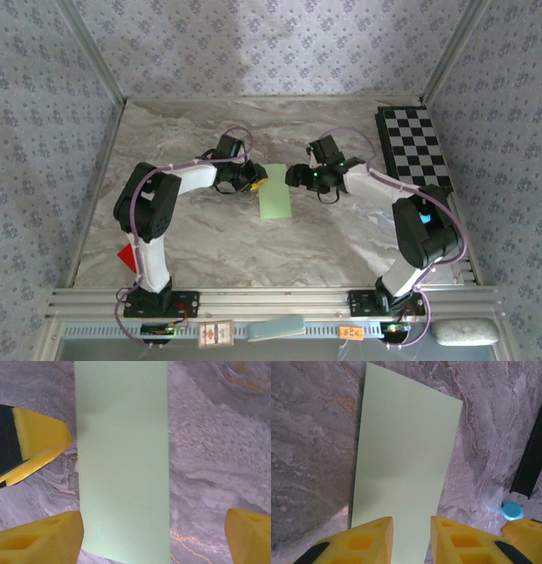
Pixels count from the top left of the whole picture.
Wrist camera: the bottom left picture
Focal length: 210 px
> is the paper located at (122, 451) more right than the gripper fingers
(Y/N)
N
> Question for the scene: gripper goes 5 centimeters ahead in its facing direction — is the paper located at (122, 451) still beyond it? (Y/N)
Y
